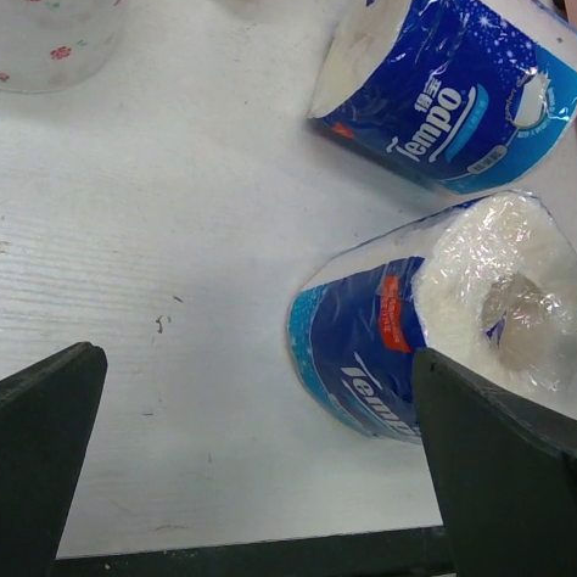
Input: Left or right: which way must the jaws travel to line up with the roll @ (469, 285)?
Output: right
Input: I need the approach-axis distance from the fingertips to the roll @ (469, 285).
Output: ~51 mm
